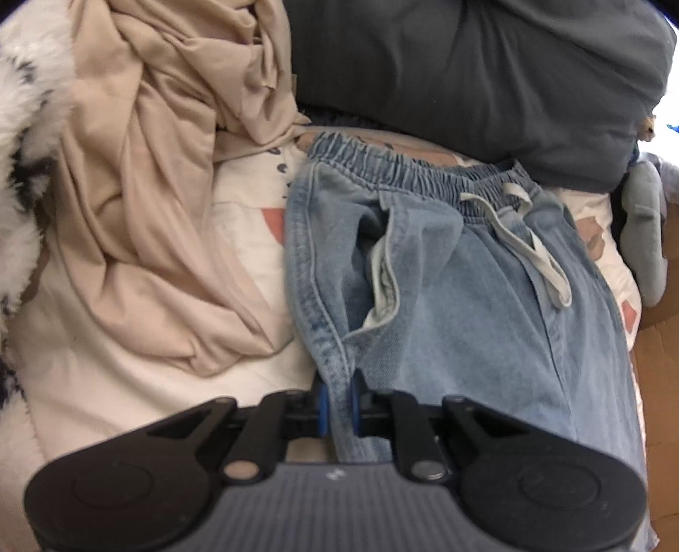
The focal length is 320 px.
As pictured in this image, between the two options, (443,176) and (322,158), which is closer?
(322,158)

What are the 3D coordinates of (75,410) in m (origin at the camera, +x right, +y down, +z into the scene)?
(-0.131, 0.064, 0.105)

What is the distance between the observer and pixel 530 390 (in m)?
0.223

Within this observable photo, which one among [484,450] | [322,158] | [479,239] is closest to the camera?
[484,450]

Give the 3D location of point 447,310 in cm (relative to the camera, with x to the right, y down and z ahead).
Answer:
(8.0, 2.5, 22.4)

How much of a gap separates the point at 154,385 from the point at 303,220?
12.9 cm

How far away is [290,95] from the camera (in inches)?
9.11

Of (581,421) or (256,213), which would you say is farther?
(581,421)

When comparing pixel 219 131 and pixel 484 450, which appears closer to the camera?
pixel 484 450

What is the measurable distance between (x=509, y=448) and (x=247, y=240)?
0.174m

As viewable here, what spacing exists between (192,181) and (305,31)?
16.5cm

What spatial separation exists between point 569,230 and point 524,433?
1.401ft

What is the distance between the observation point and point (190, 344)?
0.440ft

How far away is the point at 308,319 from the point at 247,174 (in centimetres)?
11.8

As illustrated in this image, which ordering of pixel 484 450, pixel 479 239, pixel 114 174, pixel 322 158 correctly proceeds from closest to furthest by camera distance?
pixel 484 450
pixel 114 174
pixel 322 158
pixel 479 239

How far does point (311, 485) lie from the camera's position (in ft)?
0.172

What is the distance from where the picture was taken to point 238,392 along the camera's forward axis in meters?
0.146

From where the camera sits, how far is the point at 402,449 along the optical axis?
0.064 meters

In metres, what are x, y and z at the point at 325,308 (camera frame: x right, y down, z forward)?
(-0.007, 0.016, 0.154)

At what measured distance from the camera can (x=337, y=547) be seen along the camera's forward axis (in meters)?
0.036

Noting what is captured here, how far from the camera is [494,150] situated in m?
0.353

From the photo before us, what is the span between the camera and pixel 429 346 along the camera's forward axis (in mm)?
204

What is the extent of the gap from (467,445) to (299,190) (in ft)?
0.606
